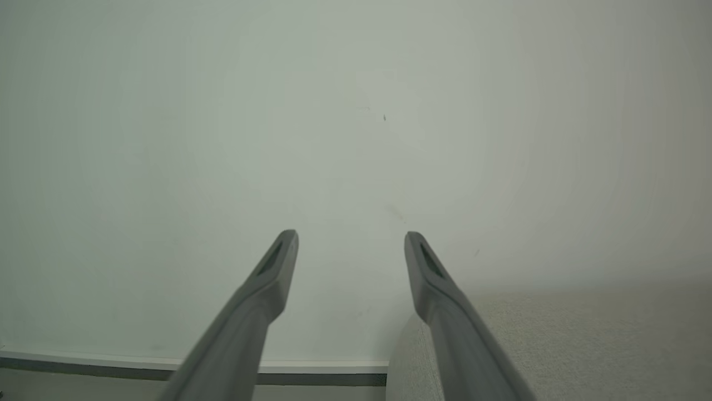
Q1. Roughly how much farther back than the point at (445, 302) is the point at (358, 366)?
1. 24.9 centimetres 2. 36.9 centimetres 3. 54.8 centimetres
A1. 3

Q2. Which one is more distant from the lens: the point at (73, 316) or the point at (499, 20)?
1. the point at (73, 316) 2. the point at (499, 20)
A2. 1

Q3. Report the depth value at the point at (502, 127).
1. 25.8 centimetres 2. 44.4 centimetres
A3. 2

Q4. I'd like the distance from the camera to the point at (362, 83).
1. 43.0 centimetres 2. 71.6 centimetres 3. 119.4 centimetres
A4. 1

